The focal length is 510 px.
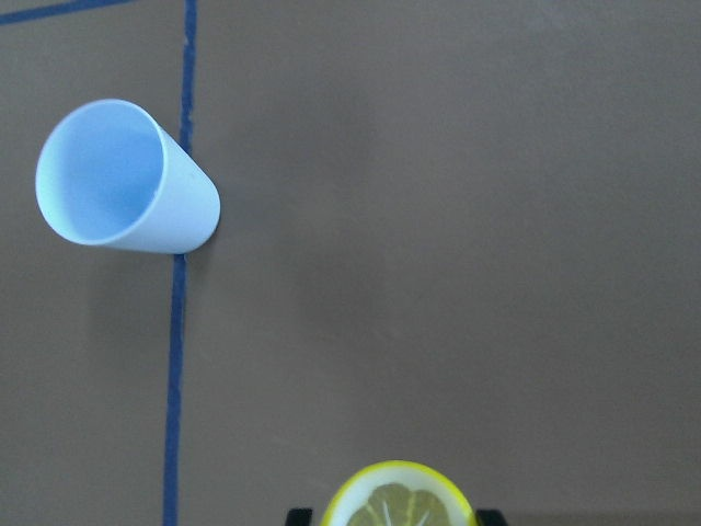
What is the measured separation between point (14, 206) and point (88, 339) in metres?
0.121

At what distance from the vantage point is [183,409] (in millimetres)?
318

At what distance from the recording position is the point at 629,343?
0.892ft

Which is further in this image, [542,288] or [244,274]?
[244,274]

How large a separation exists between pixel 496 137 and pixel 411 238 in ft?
0.260

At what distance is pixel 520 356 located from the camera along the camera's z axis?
282 mm

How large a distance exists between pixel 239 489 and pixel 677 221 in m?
0.293

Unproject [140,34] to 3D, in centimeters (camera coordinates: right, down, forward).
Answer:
(-15.5, -16.7, 37.2)

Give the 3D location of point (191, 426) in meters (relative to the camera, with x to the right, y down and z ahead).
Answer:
(-0.100, 0.103, 0.315)

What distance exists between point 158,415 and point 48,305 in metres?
0.115

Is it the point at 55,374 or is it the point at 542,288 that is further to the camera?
the point at 55,374

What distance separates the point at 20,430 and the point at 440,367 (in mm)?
283

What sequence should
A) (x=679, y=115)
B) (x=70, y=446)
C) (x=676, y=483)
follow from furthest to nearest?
(x=70, y=446)
(x=679, y=115)
(x=676, y=483)

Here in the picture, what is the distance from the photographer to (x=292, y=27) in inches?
13.61

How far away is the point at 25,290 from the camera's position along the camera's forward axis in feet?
1.169

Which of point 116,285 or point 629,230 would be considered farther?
point 116,285

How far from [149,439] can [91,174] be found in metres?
0.167

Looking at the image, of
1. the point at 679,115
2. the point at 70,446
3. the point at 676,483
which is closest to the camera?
the point at 676,483

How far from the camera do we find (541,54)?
30.7cm

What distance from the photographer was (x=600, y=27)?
0.989 feet

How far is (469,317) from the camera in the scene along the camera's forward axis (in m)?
0.291

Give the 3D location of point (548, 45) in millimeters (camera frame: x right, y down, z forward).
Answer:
(119, -131, 307)

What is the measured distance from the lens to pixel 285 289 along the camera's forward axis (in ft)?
1.039
